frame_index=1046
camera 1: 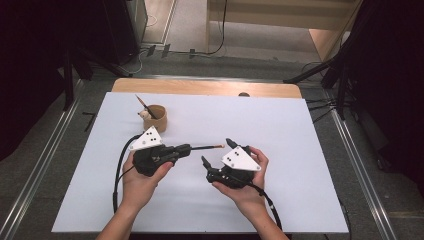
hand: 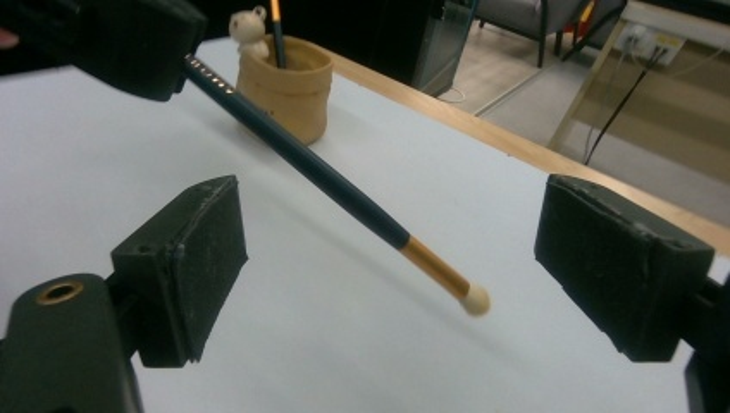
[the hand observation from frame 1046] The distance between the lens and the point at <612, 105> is 1.33 m.
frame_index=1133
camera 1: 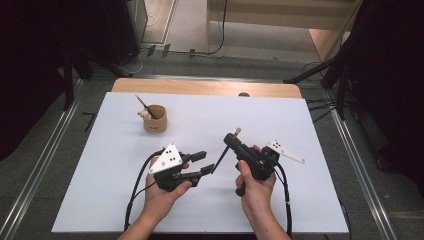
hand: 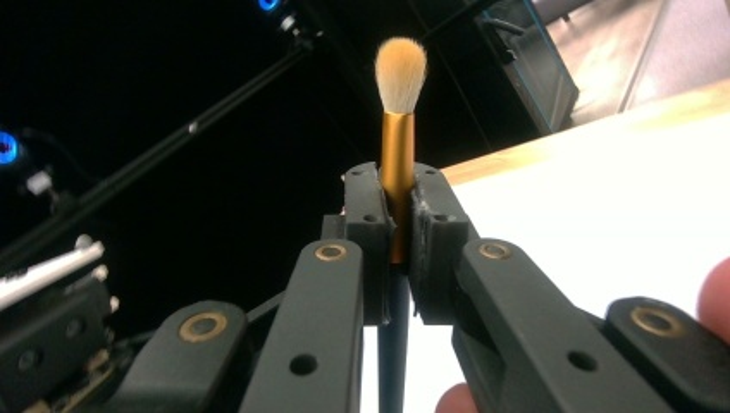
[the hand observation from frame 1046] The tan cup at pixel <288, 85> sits 0.29 m from the camera.
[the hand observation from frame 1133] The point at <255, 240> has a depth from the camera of 1.18 m.
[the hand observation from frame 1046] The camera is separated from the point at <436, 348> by 0.22 m.
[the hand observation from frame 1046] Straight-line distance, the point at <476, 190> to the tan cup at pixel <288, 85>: 0.19 m.
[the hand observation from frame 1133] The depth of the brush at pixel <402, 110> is 0.10 m.
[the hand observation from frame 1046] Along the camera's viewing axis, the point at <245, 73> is 0.30 m out.
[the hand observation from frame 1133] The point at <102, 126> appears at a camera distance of 0.97 m.
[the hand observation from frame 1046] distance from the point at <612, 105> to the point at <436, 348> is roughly 1.46 m
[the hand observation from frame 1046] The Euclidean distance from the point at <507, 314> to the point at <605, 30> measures 3.69 m.
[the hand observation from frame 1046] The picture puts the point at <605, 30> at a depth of 3.04 m.
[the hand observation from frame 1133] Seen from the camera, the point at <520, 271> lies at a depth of 0.07 m.
